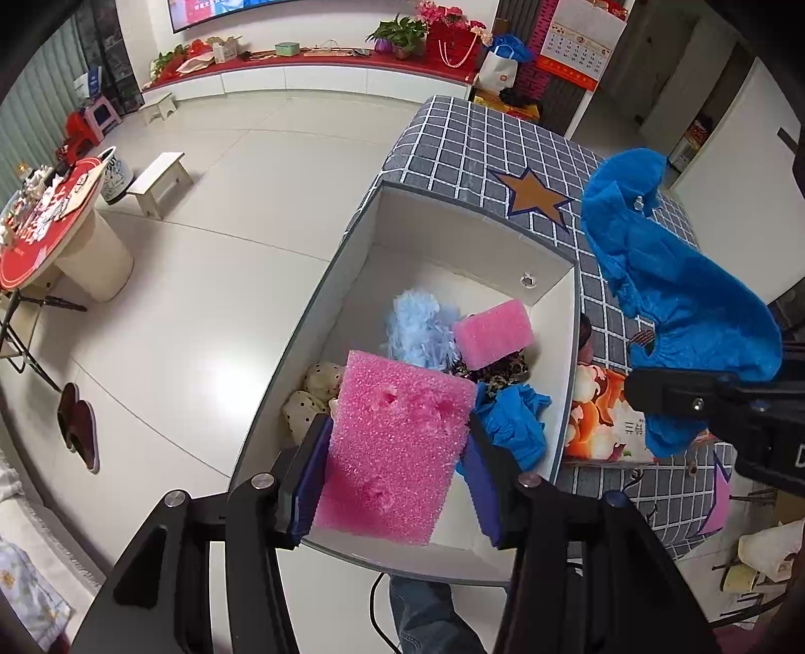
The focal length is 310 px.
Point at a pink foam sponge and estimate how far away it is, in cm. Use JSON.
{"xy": [496, 332], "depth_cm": 25.2}
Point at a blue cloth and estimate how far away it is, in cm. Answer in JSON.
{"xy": [644, 257], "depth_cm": 9.5}
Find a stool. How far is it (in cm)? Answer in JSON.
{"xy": [166, 164], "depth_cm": 90.5}
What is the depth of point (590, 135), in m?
1.64
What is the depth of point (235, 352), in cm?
83.8
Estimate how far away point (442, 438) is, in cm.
10.0
